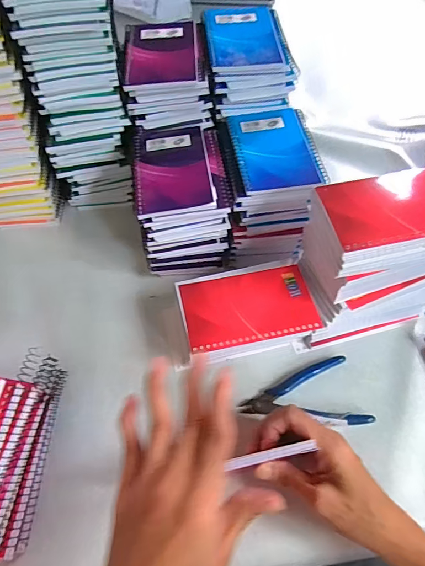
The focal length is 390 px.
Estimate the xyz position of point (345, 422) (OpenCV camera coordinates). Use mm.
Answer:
(127, 133, 376)

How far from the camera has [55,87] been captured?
0.416 metres

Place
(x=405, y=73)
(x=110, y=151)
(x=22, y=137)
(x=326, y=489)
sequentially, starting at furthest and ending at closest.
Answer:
(x=405, y=73) > (x=110, y=151) > (x=22, y=137) > (x=326, y=489)

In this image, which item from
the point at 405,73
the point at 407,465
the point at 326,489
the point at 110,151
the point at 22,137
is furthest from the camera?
the point at 405,73

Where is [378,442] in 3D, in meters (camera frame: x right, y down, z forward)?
(0.160, 0.153, 0.377)

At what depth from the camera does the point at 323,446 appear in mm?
310

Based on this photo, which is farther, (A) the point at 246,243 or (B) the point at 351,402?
(A) the point at 246,243

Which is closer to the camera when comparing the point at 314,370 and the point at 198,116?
the point at 314,370

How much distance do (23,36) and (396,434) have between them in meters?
0.520

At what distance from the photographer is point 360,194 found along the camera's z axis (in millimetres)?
360

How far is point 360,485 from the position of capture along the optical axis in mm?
299

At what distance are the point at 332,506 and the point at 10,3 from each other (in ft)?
1.619

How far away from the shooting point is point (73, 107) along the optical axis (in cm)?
43.9

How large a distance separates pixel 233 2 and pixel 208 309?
79.5 cm

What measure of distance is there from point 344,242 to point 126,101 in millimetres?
292

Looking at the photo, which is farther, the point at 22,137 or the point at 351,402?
the point at 22,137

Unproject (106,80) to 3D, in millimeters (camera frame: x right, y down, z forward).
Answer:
(-114, -217, 424)

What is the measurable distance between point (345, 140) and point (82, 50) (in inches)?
15.65

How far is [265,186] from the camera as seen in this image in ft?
1.354

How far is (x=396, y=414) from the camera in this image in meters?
0.391

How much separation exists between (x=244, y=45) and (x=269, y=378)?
14.76 inches

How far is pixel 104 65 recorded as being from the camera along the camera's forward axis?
410 millimetres

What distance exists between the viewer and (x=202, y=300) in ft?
1.326
